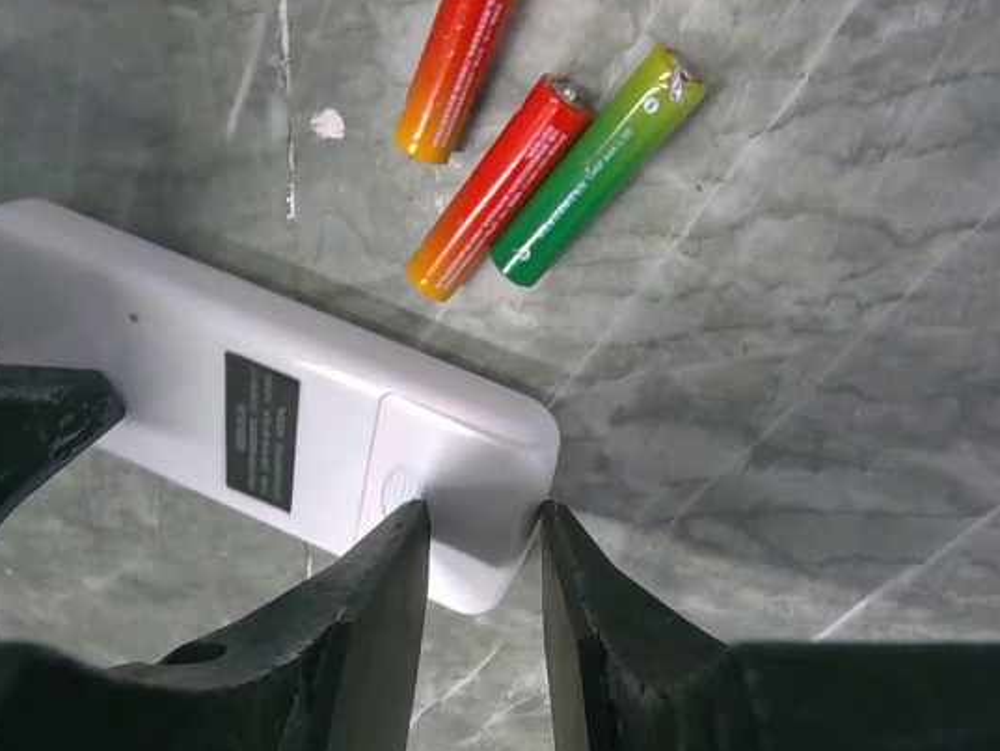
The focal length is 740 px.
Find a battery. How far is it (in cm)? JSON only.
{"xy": [658, 95], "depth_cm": 10.5}
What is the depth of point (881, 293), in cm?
11.8
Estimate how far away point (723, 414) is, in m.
0.138
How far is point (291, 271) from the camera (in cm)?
15.4
